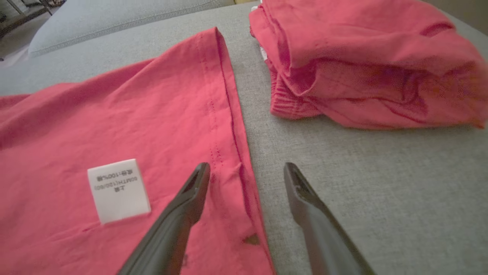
The white label @ column 117, row 187 less wide than 5.4 cm? Return a boolean.
=> True
dist the red cloth @ column 153, row 113 to the white label @ column 117, row 187?
=> 7.0 cm
What depth does the camera see the red cloth @ column 153, row 113 at?
=> 15.1 cm
Tell me how far into the scene the white label @ column 117, row 187 sits, measured from the camera.
=> 10.5 cm
